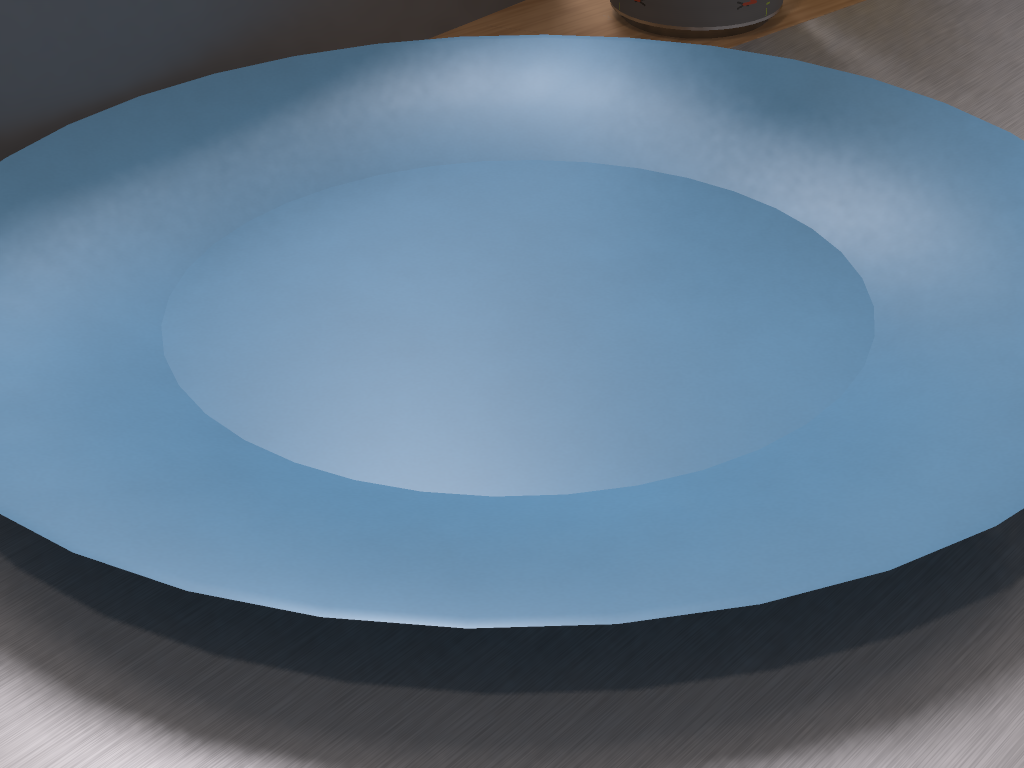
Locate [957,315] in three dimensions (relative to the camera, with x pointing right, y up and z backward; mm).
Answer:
(93, 14, -400)

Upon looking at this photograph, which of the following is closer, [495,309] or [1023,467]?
[1023,467]

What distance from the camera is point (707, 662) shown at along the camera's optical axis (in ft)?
1.04

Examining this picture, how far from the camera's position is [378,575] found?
31.5 cm

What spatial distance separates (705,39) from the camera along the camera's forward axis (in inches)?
22.50

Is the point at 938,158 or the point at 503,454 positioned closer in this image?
the point at 503,454

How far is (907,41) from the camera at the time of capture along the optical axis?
0.57 metres

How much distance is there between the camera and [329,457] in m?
0.36

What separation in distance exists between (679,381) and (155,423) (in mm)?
105

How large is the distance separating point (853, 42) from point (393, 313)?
0.22 meters

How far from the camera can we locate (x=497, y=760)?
29.7 cm

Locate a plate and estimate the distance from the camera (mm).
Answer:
[514, 331], 408 mm

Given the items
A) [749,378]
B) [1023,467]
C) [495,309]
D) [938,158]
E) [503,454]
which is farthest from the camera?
[938,158]

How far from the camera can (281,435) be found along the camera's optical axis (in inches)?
14.67

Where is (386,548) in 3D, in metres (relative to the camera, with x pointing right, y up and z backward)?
(-0.021, -0.028, -0.325)

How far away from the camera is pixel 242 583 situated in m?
0.31

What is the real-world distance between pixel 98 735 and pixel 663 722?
89 millimetres

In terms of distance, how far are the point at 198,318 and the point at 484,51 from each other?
14.4 cm
